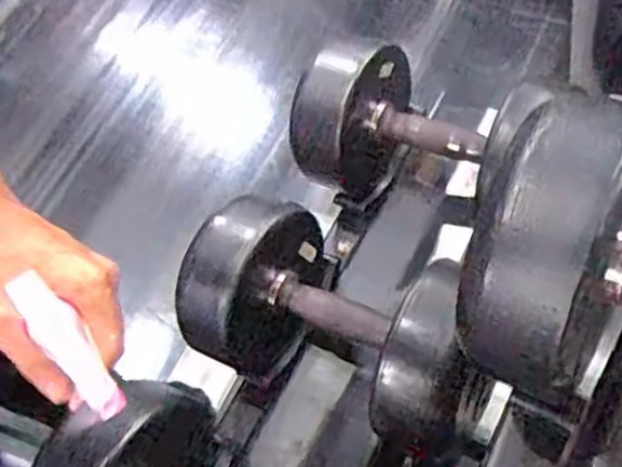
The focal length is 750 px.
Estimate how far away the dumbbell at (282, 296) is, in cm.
67.3
